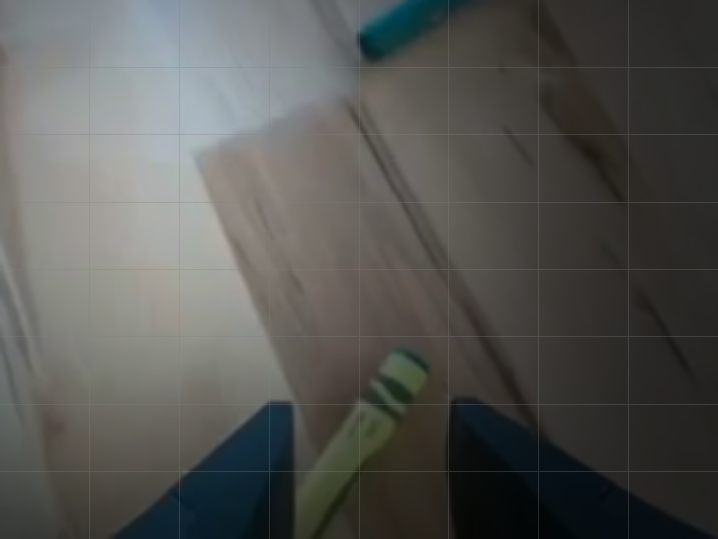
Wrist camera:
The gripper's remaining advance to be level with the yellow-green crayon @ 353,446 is 2.3 cm.
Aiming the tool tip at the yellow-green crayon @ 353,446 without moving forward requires 0.0 cm left and 1.7 cm down.
